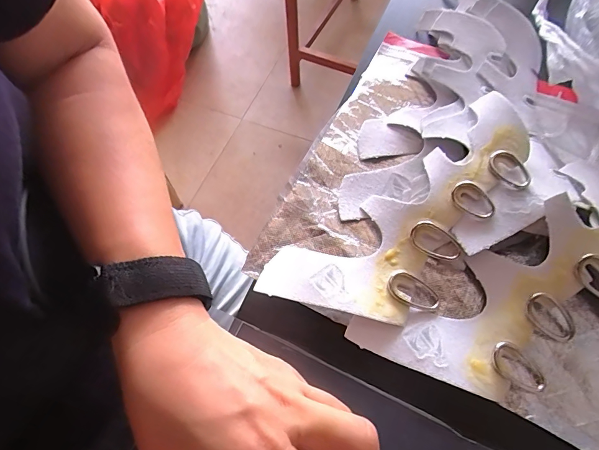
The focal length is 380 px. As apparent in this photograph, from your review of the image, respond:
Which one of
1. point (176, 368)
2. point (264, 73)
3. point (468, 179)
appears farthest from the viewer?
point (264, 73)

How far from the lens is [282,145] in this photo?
1184 millimetres

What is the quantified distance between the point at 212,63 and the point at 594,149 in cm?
131.1

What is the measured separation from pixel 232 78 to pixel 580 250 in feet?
4.398

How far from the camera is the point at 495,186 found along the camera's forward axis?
0.250m

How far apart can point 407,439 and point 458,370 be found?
4.8cm

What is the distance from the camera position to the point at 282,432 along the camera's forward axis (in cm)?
16.7

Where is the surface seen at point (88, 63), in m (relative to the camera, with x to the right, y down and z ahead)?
(-0.124, -0.095, 0.224)

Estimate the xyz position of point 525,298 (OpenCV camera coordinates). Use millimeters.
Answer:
(136, 44, 230)

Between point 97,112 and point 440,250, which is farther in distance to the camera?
point 440,250

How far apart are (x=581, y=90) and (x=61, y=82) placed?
13.69 inches

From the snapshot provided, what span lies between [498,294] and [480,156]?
9.2cm

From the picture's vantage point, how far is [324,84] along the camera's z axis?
1230 millimetres

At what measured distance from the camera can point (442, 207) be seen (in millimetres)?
252

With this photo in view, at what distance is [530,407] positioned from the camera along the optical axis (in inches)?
8.45

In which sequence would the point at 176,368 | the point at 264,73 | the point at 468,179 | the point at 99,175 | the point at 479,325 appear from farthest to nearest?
the point at 264,73 > the point at 468,179 > the point at 479,325 > the point at 99,175 > the point at 176,368

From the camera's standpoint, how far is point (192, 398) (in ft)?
0.532

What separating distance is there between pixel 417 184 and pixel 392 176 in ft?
0.062

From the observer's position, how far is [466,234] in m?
0.243

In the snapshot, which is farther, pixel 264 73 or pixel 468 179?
pixel 264 73

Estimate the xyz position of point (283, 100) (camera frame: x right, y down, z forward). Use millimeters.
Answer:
(-52, -409, 1255)

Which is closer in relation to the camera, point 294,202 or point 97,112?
point 97,112

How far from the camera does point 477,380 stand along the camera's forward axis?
0.705 ft
